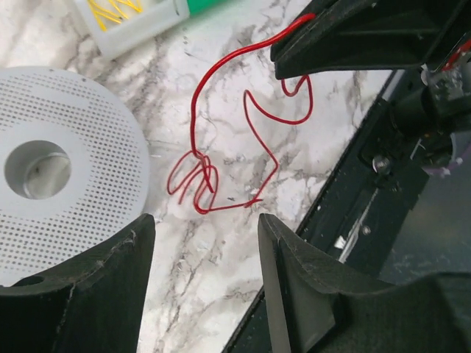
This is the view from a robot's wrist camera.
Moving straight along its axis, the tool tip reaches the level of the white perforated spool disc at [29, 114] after 15.3 centimetres.
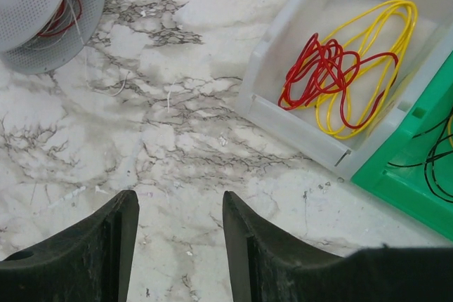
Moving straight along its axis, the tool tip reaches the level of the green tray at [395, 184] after 5.4 centimetres.
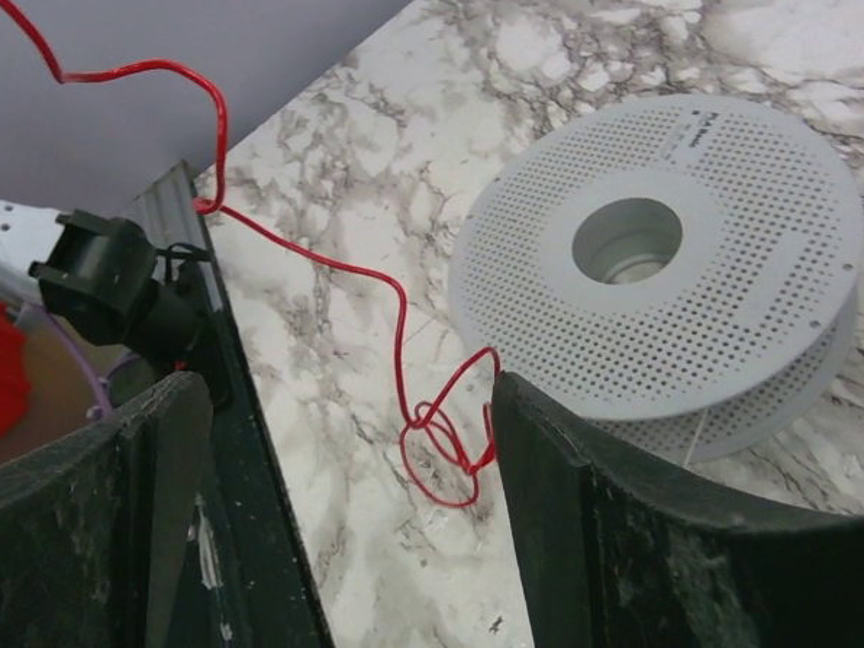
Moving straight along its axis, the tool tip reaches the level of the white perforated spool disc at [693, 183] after 17.2 centimetres.
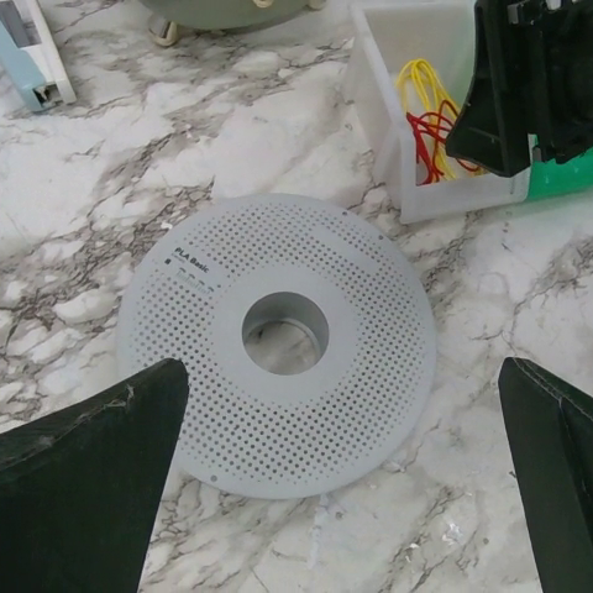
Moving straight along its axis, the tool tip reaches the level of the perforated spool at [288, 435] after 6.2 centimetres.
